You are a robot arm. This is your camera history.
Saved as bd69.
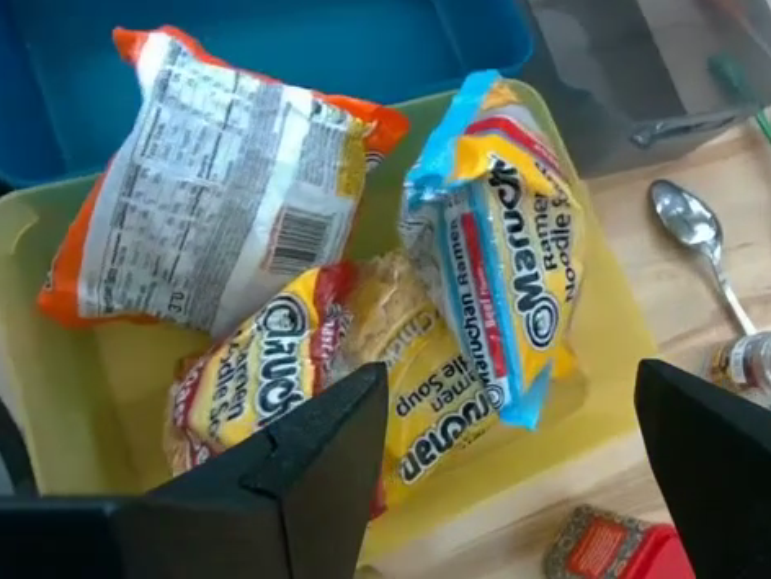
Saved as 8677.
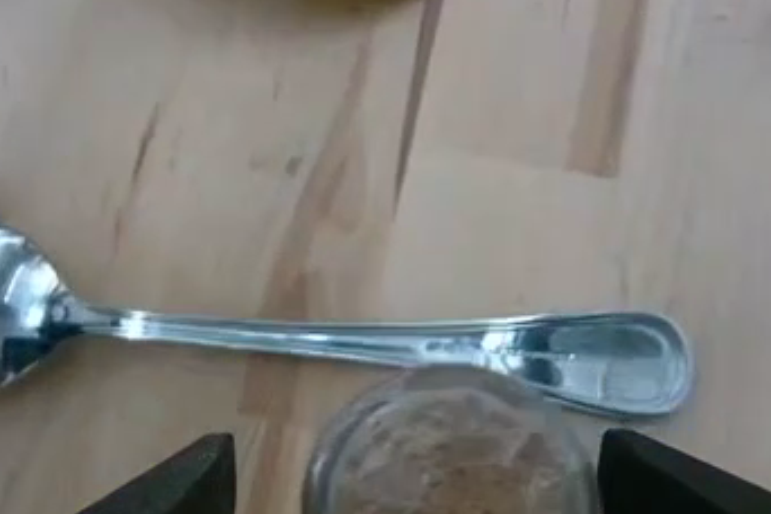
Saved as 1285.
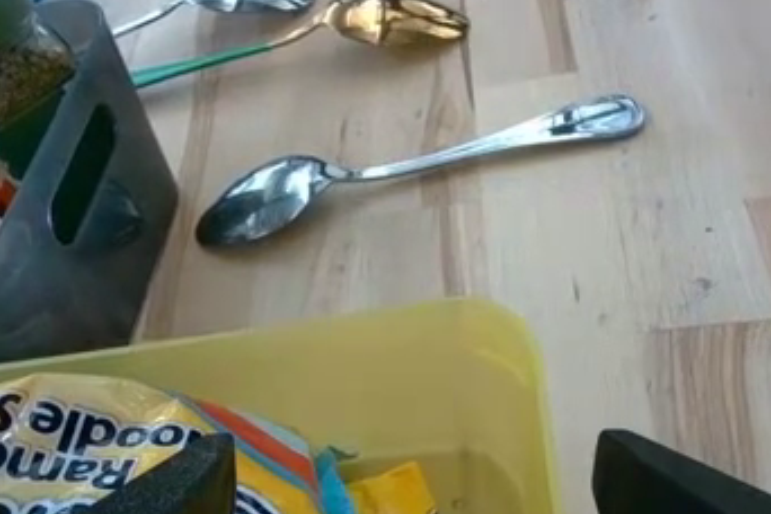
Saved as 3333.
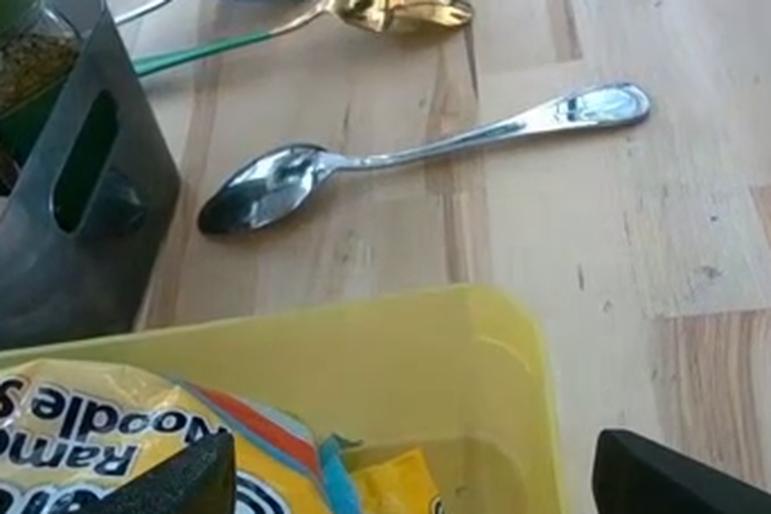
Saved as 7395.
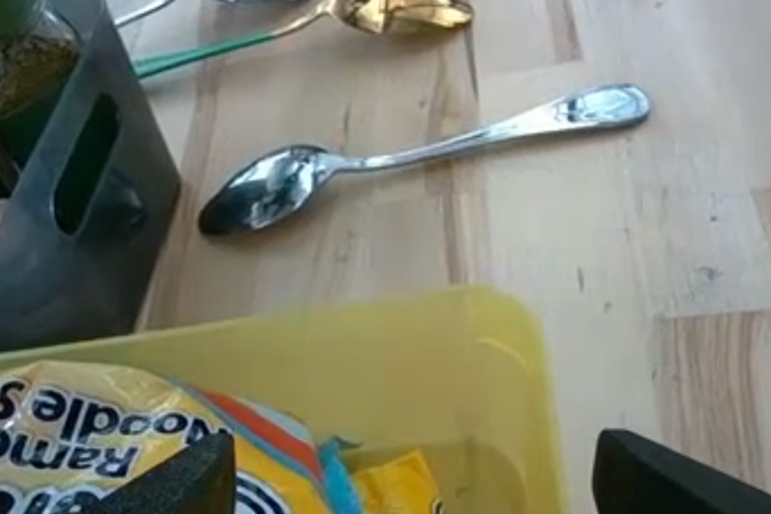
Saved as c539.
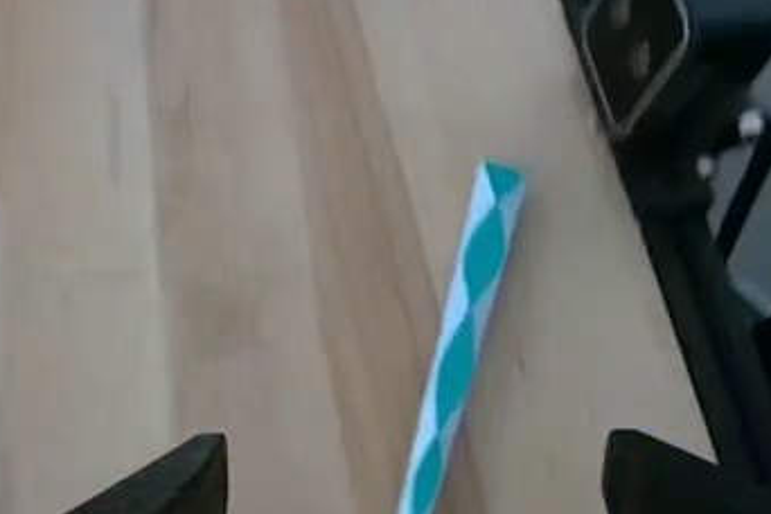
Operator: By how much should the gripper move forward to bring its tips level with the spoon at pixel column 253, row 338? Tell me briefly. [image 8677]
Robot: 3.9 cm forward.
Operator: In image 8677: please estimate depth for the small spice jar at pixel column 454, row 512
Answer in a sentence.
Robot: It's about 9.1 cm away.
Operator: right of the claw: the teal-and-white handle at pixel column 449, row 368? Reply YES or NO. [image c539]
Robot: YES
